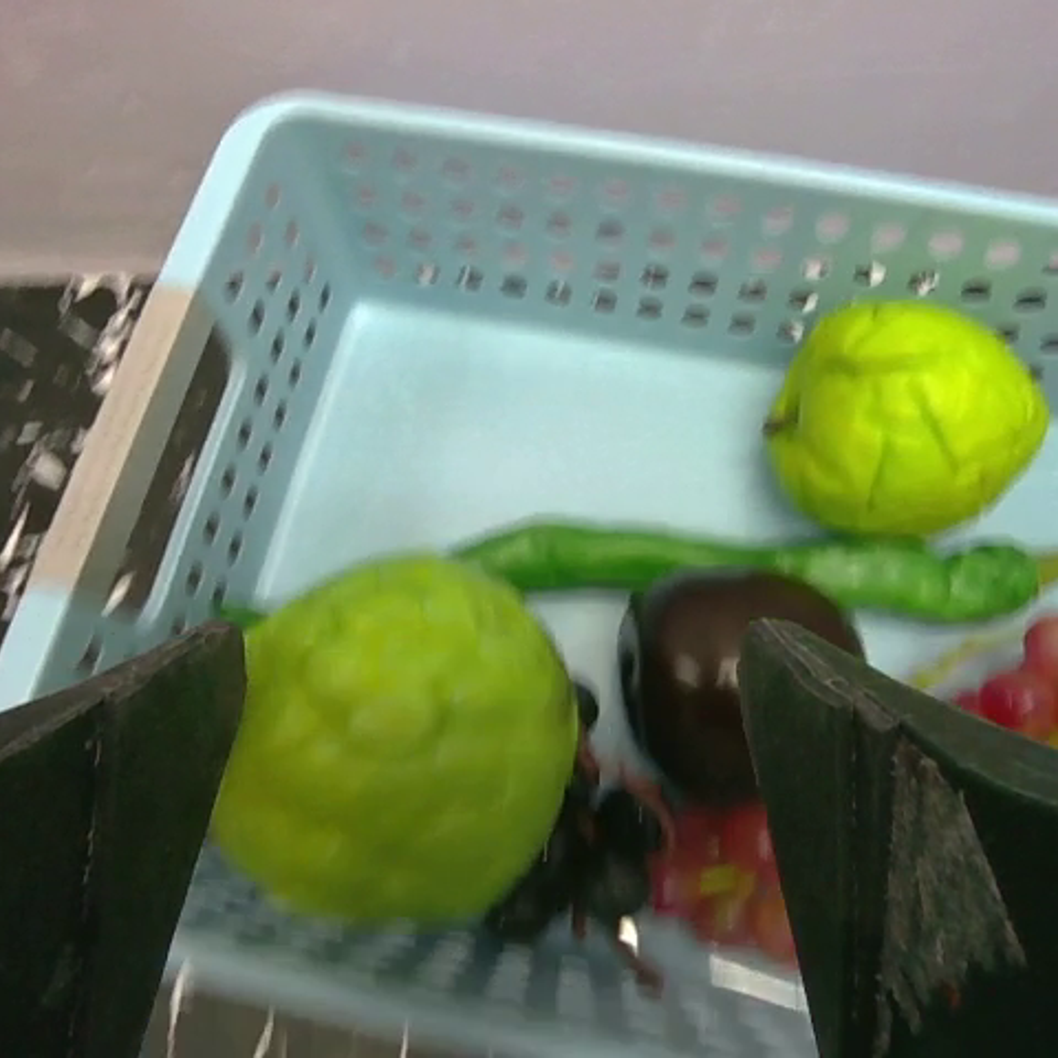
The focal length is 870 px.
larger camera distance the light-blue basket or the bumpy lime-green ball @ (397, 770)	light-blue basket
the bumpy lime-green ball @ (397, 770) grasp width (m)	0.06
